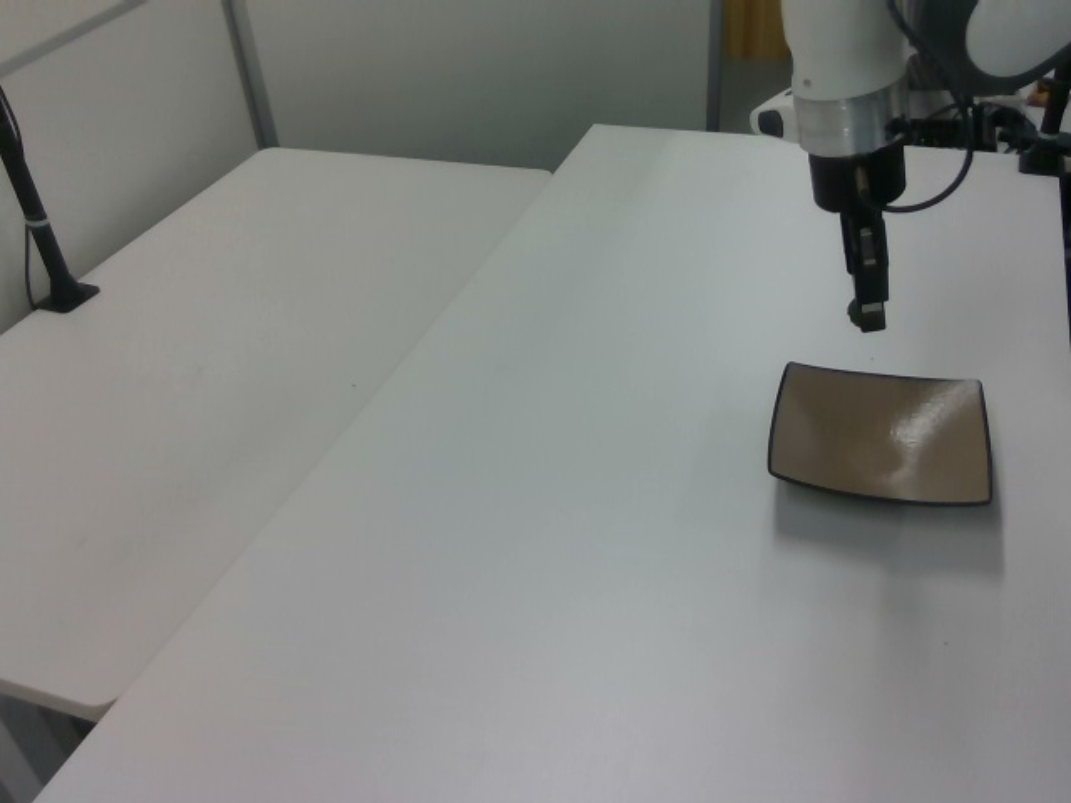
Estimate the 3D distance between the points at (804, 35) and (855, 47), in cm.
3.9
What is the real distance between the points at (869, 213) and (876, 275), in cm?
5.1
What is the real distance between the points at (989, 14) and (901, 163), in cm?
18.6
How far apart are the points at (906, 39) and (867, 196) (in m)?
0.123
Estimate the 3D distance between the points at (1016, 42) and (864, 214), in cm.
19.9
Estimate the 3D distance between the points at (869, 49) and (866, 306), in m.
0.233
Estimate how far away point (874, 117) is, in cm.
78.9
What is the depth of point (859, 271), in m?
0.845
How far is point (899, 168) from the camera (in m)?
0.833
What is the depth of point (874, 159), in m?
0.821
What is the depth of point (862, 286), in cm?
86.2
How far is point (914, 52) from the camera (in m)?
0.784
